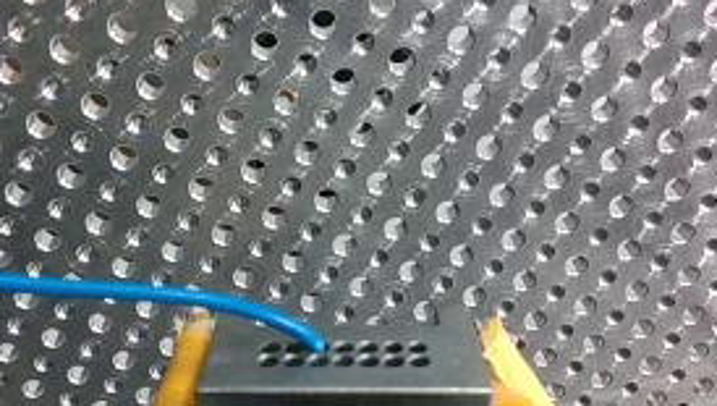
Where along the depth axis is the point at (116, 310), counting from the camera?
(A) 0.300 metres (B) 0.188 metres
(A)
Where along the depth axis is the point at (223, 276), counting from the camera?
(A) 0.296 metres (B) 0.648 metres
(A)
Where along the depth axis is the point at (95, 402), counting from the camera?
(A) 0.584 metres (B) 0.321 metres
(B)
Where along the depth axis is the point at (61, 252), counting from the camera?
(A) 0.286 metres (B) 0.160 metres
(A)
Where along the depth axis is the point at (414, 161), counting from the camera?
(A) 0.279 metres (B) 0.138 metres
(A)
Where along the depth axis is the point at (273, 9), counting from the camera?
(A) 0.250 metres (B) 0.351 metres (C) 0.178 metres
(A)
